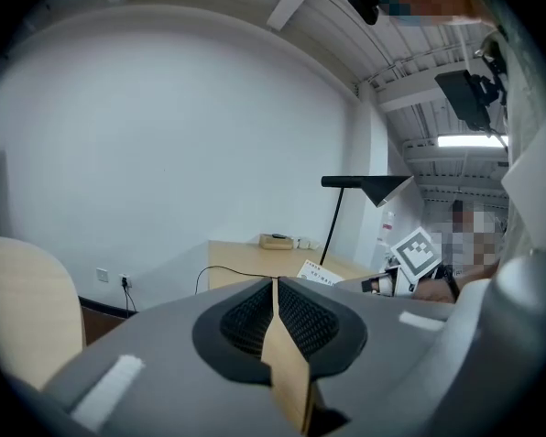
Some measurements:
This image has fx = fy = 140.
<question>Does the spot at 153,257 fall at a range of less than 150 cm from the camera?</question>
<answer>Yes.</answer>
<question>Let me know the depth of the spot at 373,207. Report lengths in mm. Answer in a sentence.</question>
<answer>Relative to the camera, the spot at 373,207 sits at a depth of 1336 mm.</answer>
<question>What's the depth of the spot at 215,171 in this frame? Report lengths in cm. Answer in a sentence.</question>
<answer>The camera sees the spot at 215,171 at a depth of 82.3 cm.</answer>
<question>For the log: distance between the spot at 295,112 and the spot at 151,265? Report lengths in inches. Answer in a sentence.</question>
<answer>The actual distance between the spot at 295,112 and the spot at 151,265 is close to 62.8 in.</answer>
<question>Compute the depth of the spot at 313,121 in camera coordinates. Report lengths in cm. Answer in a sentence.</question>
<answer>Measured from the camera, the spot at 313,121 is 109.5 cm away.</answer>
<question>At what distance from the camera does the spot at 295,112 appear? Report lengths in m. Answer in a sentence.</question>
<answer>The distance between the lens and the spot at 295,112 is 0.996 m.</answer>
